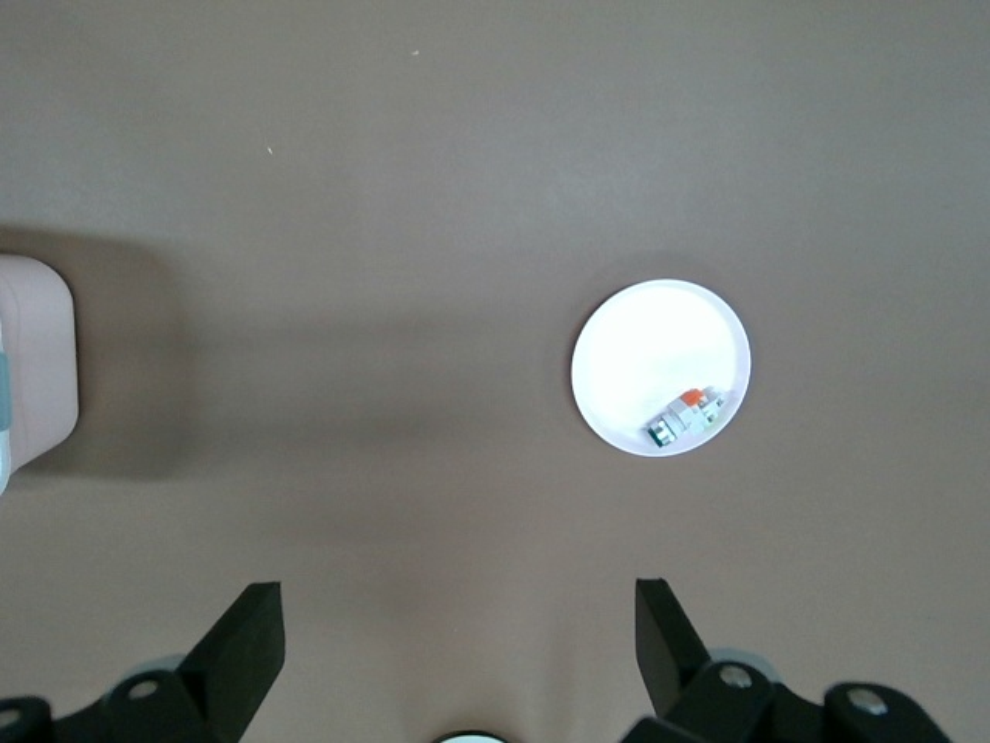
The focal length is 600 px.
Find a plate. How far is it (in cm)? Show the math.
Location: (650, 349)
Edge pixels: (571, 368), (751, 368)
Apparent size = 751 − 571 = 180 px
Real size ≈ 18.7 cm
Depth = focal length × real size ÷ apparent size = 600 × 18.7 ÷ 180 = 62.3 cm
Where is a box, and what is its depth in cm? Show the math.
Location: (31, 373)
Edge pixels: (39, 260), (39, 455)
Apparent size = 455 − 260 = 195 px
Real size ≈ 18.5 cm
Depth = focal length × real size ÷ apparent size = 600 × 18.5 ÷ 195 = 56.9 cm
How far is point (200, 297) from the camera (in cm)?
60.4
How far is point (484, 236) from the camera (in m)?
0.597
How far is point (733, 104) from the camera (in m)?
0.575
